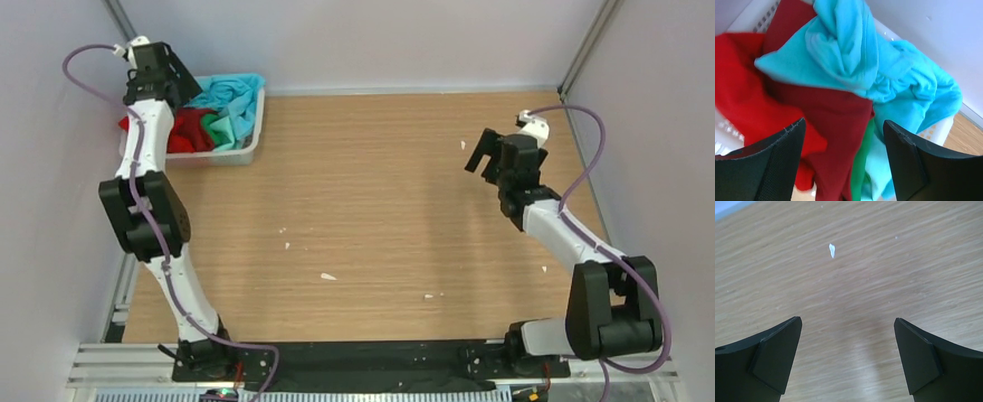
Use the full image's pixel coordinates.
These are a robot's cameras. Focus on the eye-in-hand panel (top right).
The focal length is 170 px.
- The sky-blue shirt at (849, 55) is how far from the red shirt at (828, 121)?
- about 3.1 in
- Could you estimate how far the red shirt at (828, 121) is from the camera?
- about 7.5 in
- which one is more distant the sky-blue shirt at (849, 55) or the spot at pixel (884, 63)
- the spot at pixel (884, 63)
